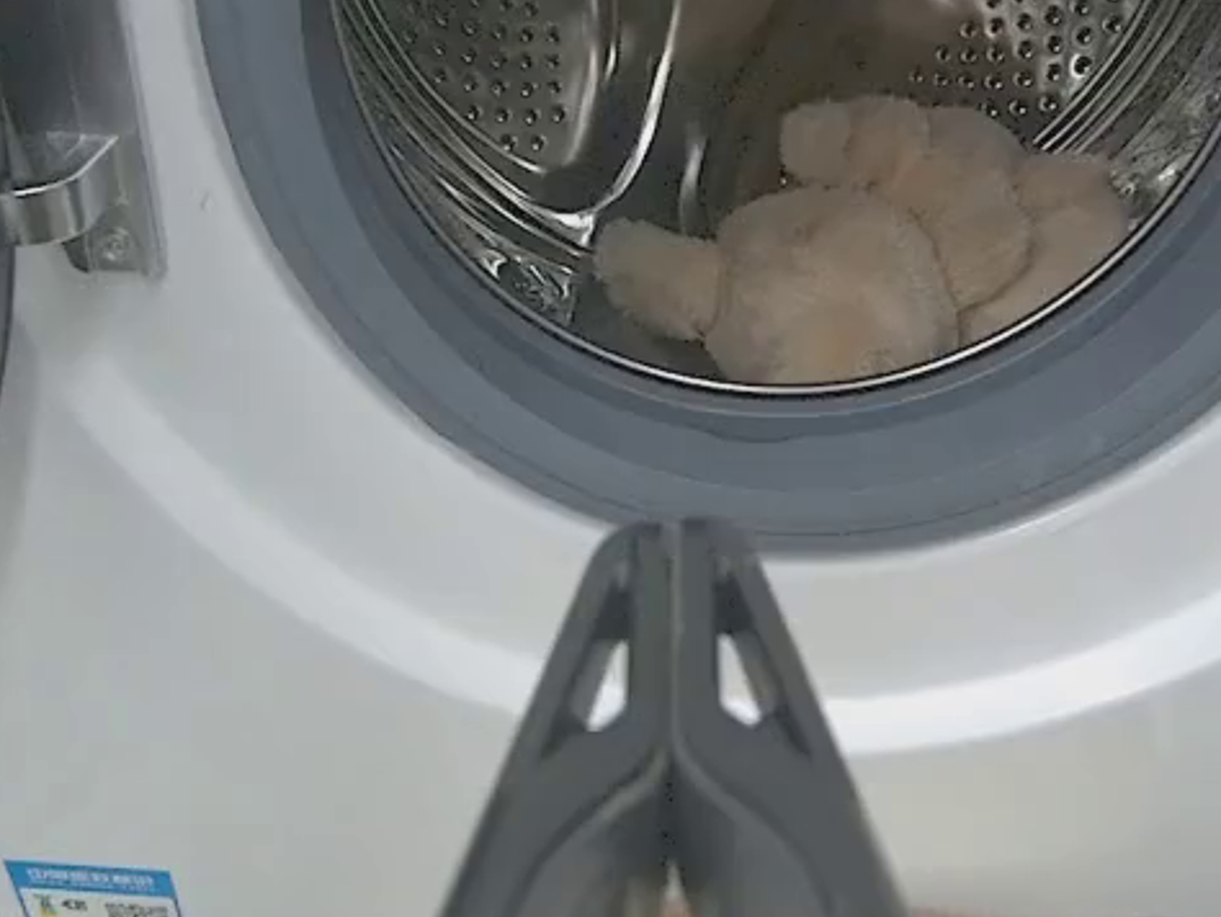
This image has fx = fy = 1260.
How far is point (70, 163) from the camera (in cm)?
34.8
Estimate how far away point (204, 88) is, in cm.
35.2
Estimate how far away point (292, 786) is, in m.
0.485
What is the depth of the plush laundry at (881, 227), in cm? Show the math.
Real size ≈ 22.0 cm
Edges: (665, 336), (1032, 152)
Apparent size = sqrt((1032 - 665)^2 + (336 - 152)^2) = 411 px
Distance from the camera = focal length * real size / apparent size = 1260 * 22.0 / 411 = 67.4 cm
